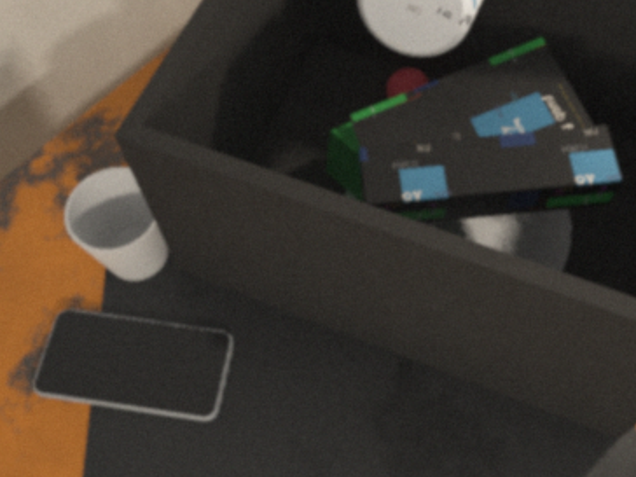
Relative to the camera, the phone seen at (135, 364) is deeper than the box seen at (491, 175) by 4.6 inches.
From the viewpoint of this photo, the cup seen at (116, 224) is 28.9 inches away.
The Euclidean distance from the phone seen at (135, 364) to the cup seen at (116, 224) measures 5.2 inches.
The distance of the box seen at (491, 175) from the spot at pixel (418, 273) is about 3.9 inches.
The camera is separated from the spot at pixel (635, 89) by 27.8 inches.
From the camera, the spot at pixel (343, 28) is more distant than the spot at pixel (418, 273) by 10.7 inches.
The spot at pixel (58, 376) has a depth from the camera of 26.9 inches.
